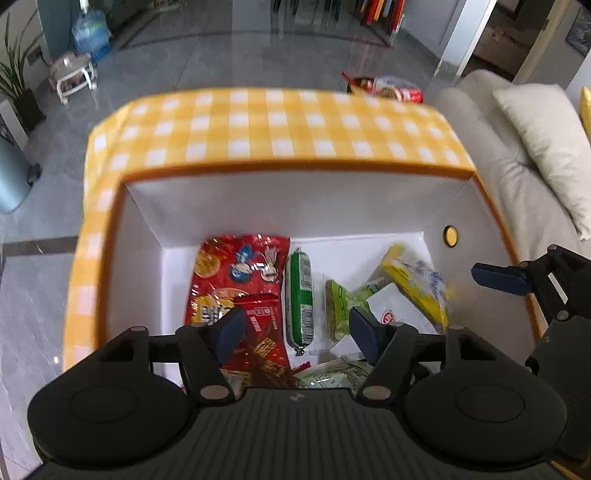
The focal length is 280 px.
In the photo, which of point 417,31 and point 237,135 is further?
point 417,31

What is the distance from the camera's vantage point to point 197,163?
0.546ft

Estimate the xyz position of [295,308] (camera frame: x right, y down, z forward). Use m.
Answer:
(-0.001, 0.051, 0.225)

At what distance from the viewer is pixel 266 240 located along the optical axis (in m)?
0.250

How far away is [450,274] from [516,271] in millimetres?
122

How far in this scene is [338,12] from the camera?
180.5 centimetres

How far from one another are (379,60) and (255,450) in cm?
200.7

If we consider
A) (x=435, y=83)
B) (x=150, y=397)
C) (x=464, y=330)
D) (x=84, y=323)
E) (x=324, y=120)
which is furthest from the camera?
(x=435, y=83)

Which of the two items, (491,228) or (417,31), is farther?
(417,31)

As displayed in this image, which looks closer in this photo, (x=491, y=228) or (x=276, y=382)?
(x=276, y=382)

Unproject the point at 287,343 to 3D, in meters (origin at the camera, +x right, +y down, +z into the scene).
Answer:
(-0.008, 0.082, 0.227)

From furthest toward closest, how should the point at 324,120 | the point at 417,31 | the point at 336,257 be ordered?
the point at 417,31 → the point at 324,120 → the point at 336,257

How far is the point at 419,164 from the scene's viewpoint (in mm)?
196

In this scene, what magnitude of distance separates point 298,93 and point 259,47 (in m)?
1.353

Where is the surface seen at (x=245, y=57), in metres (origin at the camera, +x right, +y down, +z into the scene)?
(-0.286, -1.057, 1.254)

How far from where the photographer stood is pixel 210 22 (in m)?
1.571

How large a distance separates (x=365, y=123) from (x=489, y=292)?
0.306 m

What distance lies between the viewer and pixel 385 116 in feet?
1.341

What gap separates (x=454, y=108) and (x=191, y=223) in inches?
28.52

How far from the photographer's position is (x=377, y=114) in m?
0.408

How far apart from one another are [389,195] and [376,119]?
0.800 ft

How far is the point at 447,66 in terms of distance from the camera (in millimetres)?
1601

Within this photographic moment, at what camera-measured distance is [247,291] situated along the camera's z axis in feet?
0.727
